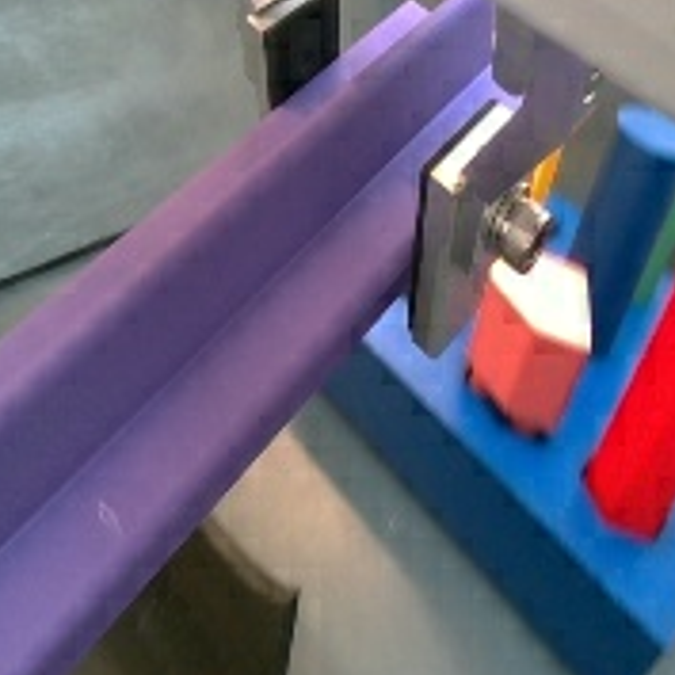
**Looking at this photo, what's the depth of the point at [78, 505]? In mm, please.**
109

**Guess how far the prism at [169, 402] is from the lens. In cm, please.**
12

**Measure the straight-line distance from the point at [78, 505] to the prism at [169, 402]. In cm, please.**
2

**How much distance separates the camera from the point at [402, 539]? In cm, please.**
31

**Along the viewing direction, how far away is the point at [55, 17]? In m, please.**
0.41

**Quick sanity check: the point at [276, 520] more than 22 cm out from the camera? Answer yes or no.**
yes

